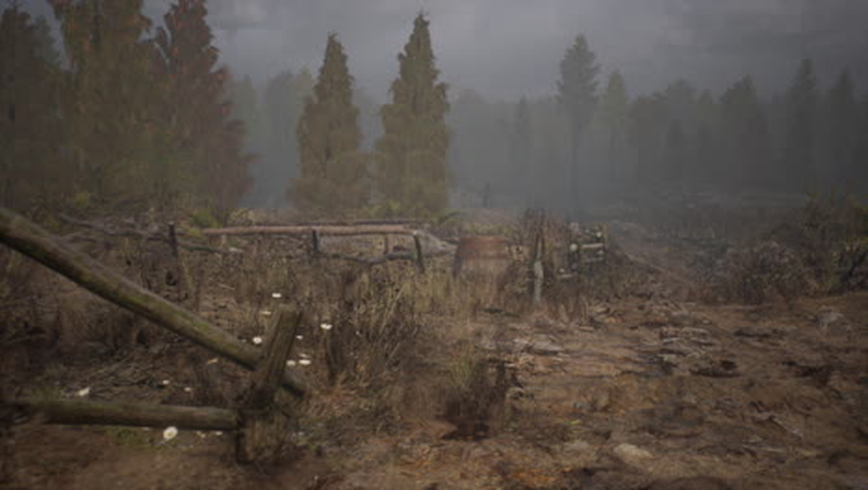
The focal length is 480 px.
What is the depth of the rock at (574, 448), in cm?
327.9
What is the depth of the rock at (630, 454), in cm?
315.4
